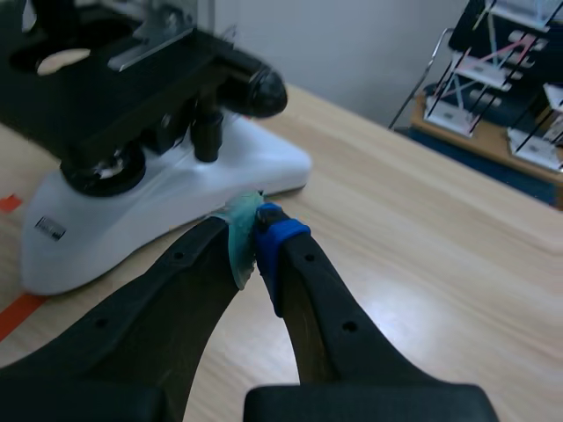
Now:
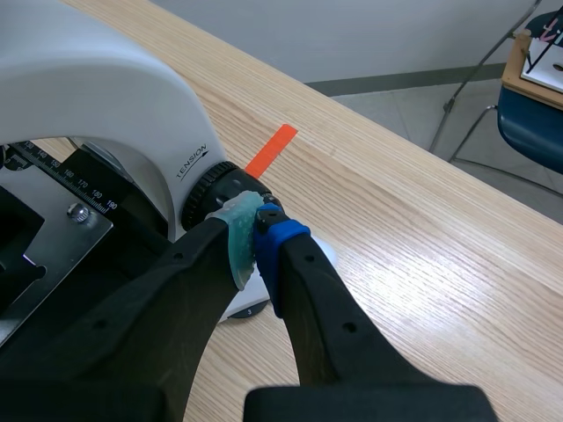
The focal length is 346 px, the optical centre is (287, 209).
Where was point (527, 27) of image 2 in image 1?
[423, 90]
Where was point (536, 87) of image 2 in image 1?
[434, 127]
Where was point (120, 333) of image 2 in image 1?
on the gripper
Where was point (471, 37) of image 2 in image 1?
[383, 103]
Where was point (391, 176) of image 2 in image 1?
[343, 133]
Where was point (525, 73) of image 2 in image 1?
[426, 118]
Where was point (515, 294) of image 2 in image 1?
[441, 204]
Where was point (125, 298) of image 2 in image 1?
on the gripper
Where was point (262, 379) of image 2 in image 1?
hidden
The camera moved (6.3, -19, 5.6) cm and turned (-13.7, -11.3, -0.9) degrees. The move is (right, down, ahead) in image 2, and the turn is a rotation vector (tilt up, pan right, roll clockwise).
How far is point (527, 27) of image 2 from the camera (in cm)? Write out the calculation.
Match in image 1: (423, 90)
Lens distortion: small
Corrected for the turn = (423, 90) rotated by (13.7, 11.3, 0.9) degrees = (539, -31)
Disparity in y = -31 - 27 = -58 px
Pixels from centre = -31 - 209 = -240 px
Depth = (focal length · move down - pixels from centre · move ahead) / disparity = (346 · (-19) - (-240) · 5.6) / (-58) = (-6574 - (-1344)) / (-58) = -5230 / (-58) = 90.2 cm
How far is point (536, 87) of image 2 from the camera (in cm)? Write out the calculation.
Match in image 1: (434, 127)
Lens distortion: small
Corrected for the turn = (434, 127) rotated by (13.7, 11.3, 0.9) degrees = (546, 19)
Disparity in y = 19 - 87 = -68 px
Pixels from centre = 19 - 209 = -190 px
Depth = (focal length · move down - pixels from centre · move ahead) / disparity = (346 · (-19) - (-190) · 5.6) / (-68) = (-6574 - (-1064)) / (-68) = -5510 / (-68) = 81.0 cm
